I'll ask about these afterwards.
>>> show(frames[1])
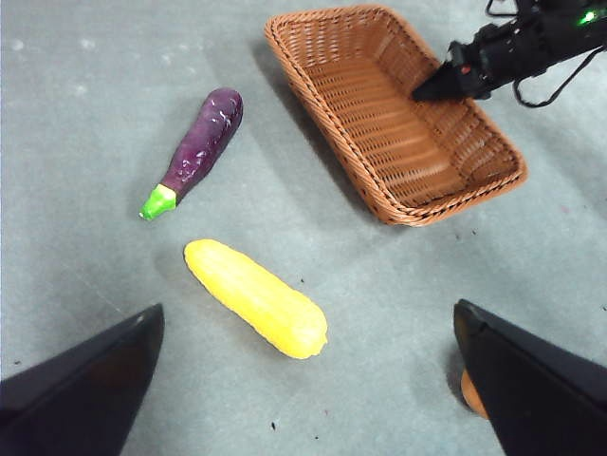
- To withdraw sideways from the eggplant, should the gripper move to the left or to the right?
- right
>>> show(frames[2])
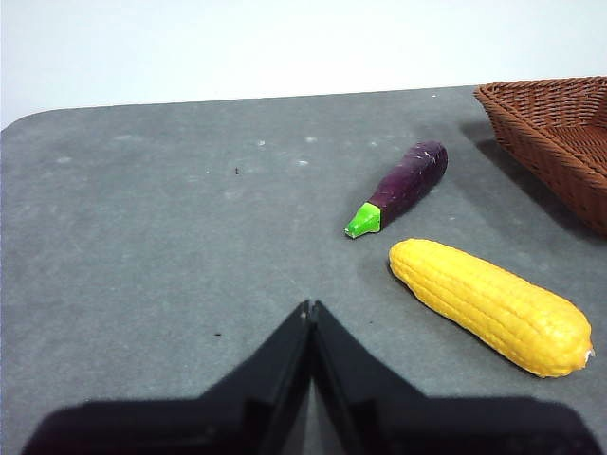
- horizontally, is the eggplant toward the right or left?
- right
